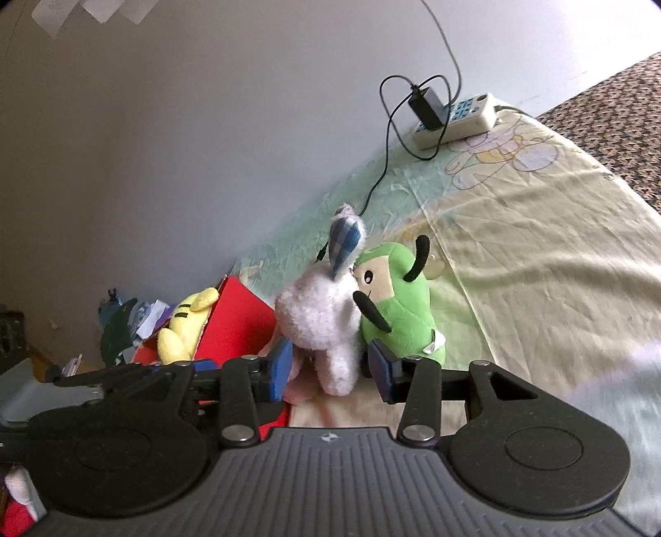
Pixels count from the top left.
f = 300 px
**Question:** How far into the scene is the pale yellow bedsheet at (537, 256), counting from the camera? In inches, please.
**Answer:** 9.1 in

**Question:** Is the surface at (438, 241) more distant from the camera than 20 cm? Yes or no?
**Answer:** yes

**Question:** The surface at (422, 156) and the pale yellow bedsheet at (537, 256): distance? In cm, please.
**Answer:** 33.6 cm

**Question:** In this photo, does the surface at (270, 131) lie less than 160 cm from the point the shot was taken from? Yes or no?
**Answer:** yes

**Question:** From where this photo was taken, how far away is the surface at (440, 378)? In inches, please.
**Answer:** 3.3 in

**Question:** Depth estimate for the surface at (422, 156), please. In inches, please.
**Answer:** 20.0 in

